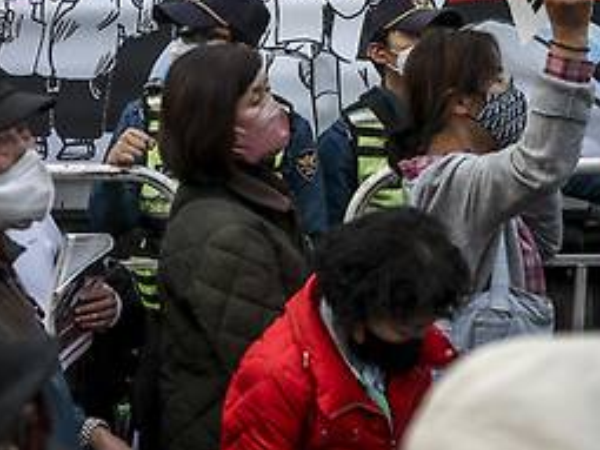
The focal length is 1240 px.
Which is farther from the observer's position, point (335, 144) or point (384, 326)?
point (335, 144)

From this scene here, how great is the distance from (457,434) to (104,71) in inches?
144

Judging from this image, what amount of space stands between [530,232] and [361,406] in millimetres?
1059

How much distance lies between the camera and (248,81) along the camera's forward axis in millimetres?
3330

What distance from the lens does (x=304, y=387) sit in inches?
104

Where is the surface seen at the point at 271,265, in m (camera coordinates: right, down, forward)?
(-0.07, 0.10, 3.07)

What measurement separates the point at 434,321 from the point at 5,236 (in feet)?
3.42

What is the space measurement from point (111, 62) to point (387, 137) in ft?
3.55

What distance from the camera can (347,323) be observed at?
2.68 m

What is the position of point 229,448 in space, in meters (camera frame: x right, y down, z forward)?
(-0.15, 0.48, 2.72)

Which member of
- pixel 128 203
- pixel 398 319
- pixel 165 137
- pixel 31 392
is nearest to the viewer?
pixel 31 392

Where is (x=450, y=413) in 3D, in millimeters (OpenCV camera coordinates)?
(140, 175, 1199)

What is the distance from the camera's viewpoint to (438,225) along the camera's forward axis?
2.77 m

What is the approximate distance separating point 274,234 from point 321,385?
1.91ft

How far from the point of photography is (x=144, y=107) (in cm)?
443

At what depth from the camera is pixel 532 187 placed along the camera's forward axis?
9.38 ft

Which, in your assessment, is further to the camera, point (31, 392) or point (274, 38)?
point (274, 38)

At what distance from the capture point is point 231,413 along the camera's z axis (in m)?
2.70

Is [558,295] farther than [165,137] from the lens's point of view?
Yes

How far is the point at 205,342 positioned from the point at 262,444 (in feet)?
1.48

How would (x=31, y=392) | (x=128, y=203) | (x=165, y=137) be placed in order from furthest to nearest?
(x=128, y=203), (x=165, y=137), (x=31, y=392)

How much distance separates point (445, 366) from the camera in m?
2.91

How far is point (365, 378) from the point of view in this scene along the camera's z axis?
2.72 meters
